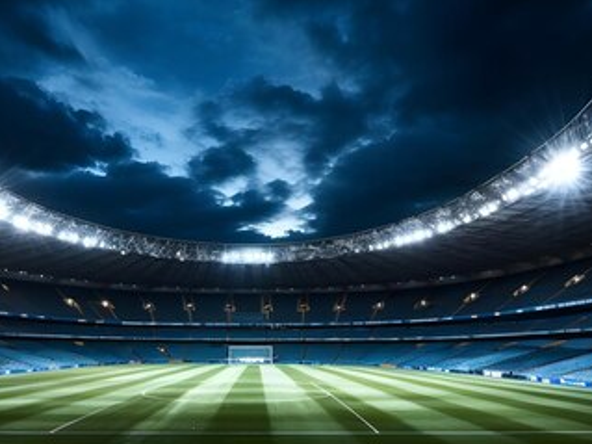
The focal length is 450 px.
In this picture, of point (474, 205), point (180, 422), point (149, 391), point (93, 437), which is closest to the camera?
point (93, 437)

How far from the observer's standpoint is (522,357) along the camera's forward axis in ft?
131

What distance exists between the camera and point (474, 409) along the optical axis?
17483mm

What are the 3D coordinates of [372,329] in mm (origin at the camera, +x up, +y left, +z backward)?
(-14002, -9419, -58715)

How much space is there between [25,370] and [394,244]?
34.6 metres

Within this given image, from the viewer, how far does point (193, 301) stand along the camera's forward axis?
62447 mm

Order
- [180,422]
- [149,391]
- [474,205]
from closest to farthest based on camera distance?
[180,422] → [149,391] → [474,205]

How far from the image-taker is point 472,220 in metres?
33.3

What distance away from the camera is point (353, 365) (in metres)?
51.7

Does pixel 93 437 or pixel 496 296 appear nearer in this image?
pixel 93 437

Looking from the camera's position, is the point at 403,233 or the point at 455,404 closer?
the point at 455,404

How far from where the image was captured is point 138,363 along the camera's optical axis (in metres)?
52.2

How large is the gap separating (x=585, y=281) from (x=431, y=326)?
17.8m

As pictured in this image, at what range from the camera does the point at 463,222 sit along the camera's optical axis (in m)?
34.2

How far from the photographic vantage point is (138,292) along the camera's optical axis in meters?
60.3

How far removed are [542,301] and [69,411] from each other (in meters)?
40.0

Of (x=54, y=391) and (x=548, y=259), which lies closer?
(x=54, y=391)

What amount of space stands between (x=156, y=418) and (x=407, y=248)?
3225cm

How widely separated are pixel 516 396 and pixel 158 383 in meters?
19.7

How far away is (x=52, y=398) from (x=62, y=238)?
2112cm

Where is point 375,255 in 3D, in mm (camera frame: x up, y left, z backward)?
(-3481, -7630, -46024)

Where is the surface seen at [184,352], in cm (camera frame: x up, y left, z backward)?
(-1736, 1502, -5795)

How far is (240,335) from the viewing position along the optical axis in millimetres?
60358
